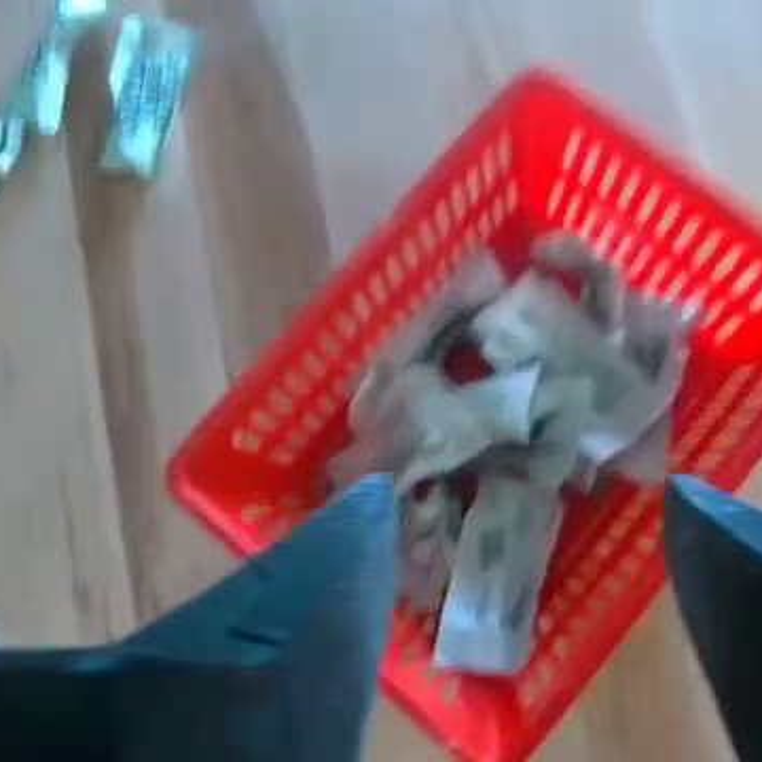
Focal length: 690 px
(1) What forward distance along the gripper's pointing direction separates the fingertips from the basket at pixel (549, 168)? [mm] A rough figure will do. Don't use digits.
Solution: one hundred twenty-eight millimetres
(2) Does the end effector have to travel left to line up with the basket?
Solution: no
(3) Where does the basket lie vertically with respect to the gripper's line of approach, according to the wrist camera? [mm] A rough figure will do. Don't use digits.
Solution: up by forty-three millimetres
